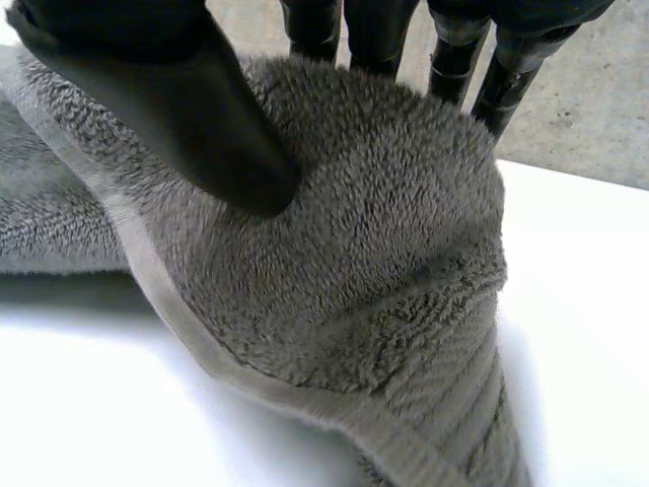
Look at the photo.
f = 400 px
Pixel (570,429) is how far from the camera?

About 23.4 cm from the camera.

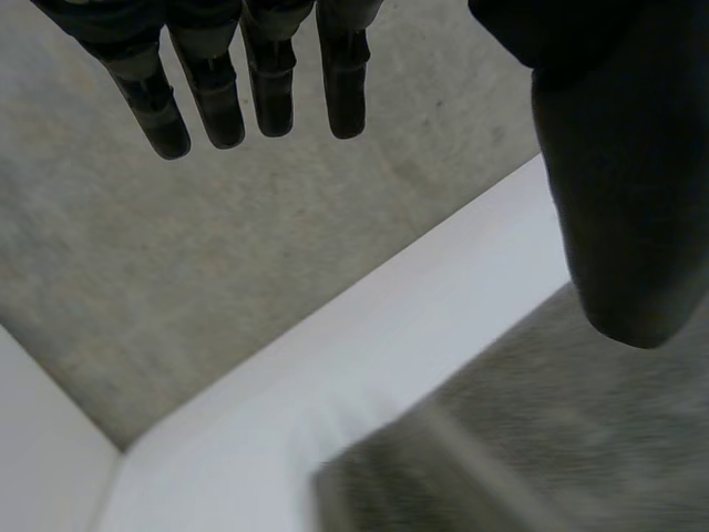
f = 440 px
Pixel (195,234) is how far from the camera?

About 62.7 cm from the camera.

